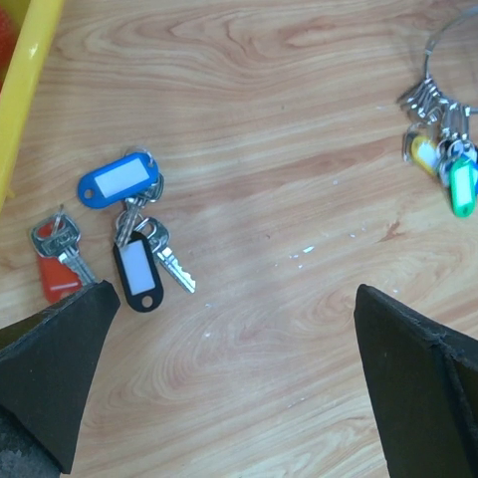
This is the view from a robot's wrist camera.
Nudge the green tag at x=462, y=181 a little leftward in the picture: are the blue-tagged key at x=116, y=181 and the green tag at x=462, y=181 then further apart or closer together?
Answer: Closer together
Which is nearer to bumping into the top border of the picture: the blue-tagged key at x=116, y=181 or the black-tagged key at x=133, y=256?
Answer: The blue-tagged key
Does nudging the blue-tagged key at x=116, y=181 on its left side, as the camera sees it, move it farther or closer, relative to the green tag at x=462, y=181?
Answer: Closer
